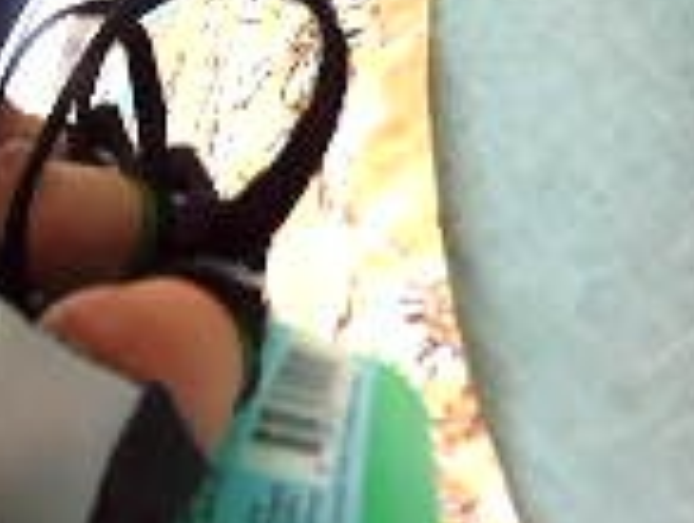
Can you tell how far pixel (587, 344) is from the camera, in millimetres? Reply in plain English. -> Seen from the camera, pixel (587, 344) lies at a depth of 118 millimetres.
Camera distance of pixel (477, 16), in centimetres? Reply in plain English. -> Pixel (477, 16) sits 14.9 centimetres from the camera.
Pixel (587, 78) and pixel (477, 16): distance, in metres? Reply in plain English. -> The actual distance between pixel (587, 78) and pixel (477, 16) is close to 0.061 metres.
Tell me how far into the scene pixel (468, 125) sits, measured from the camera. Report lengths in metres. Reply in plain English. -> From the viewpoint of this photo, pixel (468, 125) is 0.150 metres away.
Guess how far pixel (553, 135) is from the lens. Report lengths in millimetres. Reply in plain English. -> Pixel (553, 135) lies at roughly 126 millimetres from the camera.
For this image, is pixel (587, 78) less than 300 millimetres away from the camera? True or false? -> true
